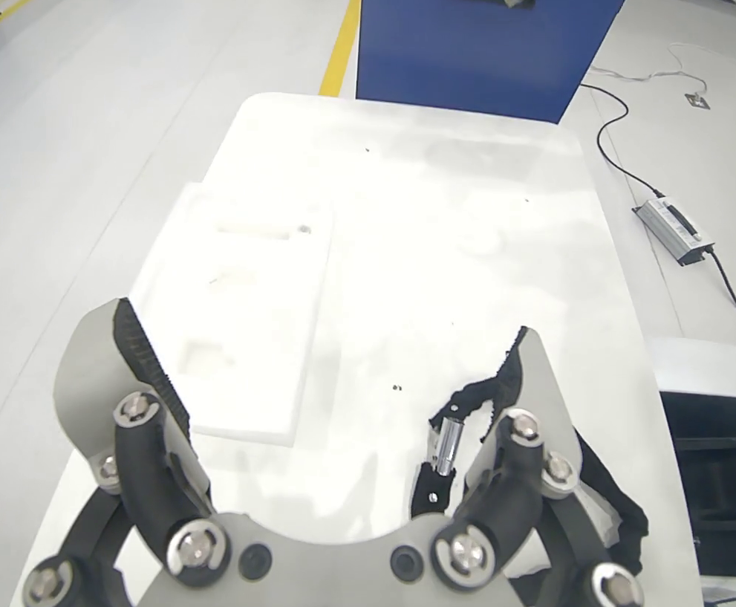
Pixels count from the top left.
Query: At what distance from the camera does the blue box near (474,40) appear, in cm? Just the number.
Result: 60.9
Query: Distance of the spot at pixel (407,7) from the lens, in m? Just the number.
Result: 0.584
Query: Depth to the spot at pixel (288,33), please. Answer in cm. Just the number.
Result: 201.8
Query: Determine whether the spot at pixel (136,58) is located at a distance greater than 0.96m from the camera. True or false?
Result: true
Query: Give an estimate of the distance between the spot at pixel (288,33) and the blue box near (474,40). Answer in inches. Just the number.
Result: 75.5
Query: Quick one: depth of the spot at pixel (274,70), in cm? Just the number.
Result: 180.1
